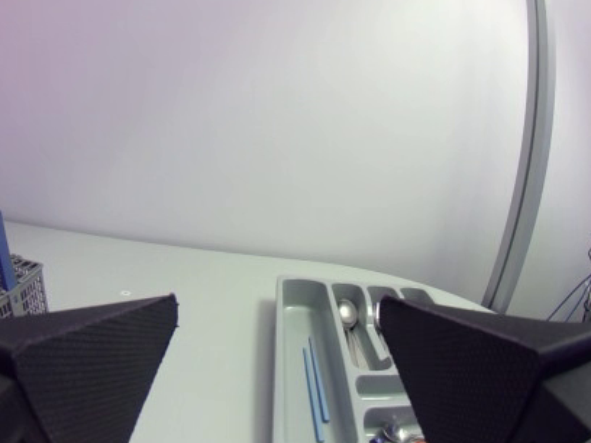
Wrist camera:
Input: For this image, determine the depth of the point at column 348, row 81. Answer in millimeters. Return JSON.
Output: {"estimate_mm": 729}
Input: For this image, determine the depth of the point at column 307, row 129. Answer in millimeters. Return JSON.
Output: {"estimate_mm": 755}
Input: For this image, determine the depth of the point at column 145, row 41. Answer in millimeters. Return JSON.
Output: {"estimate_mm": 658}
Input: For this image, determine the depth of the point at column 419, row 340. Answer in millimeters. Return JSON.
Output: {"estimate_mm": 80}
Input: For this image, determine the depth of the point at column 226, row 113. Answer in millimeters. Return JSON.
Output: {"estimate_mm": 729}
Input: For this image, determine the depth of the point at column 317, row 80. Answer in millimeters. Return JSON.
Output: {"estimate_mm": 723}
